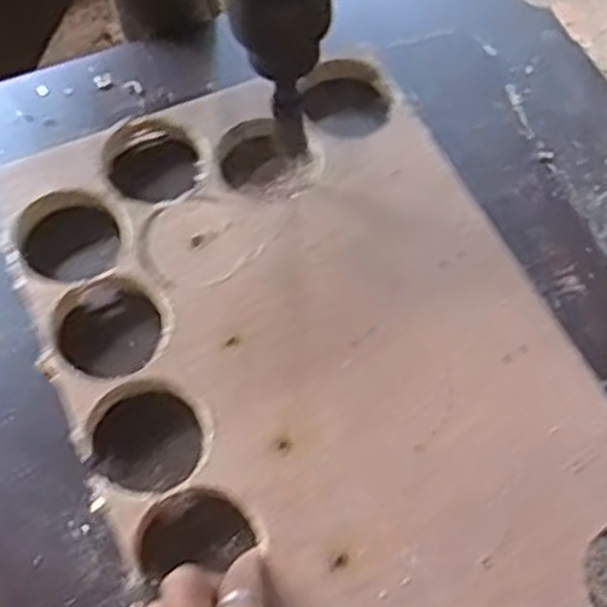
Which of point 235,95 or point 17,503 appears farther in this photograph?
point 235,95

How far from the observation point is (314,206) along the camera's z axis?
20.89 inches

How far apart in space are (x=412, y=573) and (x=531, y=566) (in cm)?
6.1

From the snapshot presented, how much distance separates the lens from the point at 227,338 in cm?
48.6

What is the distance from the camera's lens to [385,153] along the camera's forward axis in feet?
1.81

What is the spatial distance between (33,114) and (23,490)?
0.27 meters

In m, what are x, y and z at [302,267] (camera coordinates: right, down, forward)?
(-0.001, -0.021, 0.508)

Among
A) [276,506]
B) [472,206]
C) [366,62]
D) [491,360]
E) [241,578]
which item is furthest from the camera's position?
[366,62]

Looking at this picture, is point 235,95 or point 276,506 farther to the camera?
point 235,95

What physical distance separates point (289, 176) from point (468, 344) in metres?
0.17

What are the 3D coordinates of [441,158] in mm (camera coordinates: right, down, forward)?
(88, -92, 554)

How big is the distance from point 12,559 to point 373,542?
0.611ft

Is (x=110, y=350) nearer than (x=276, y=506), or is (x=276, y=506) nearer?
(x=276, y=506)

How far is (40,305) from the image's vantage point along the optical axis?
1.612 ft

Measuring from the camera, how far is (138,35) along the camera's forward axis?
63.8cm

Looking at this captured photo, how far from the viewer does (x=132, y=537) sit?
0.43 meters

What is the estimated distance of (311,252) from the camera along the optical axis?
0.51 meters

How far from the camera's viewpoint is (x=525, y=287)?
51.3cm

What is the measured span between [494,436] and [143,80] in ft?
1.14

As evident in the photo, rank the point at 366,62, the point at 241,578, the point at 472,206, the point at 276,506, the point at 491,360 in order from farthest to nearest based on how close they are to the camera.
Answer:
the point at 366,62
the point at 472,206
the point at 491,360
the point at 276,506
the point at 241,578

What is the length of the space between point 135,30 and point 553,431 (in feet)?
1.34

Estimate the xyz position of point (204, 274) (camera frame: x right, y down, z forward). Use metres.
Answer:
(-0.058, -0.016, 0.506)

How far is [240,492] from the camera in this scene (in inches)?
17.49
